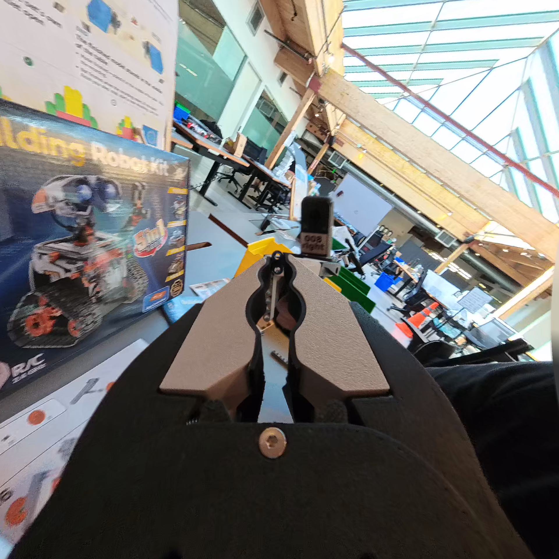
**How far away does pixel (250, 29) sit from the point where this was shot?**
It's roughly 480.5 centimeters from the lens.

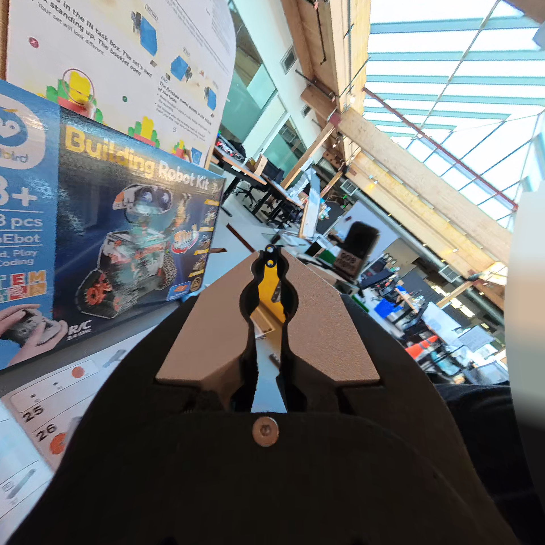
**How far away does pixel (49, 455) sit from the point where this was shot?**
It's roughly 19.2 centimeters from the lens.

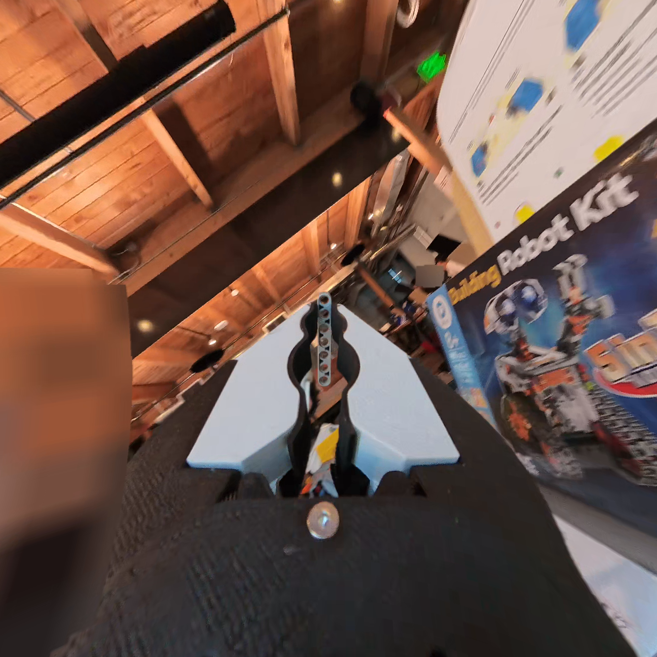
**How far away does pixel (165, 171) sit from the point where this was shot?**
It's roughly 273.1 centimeters from the lens.

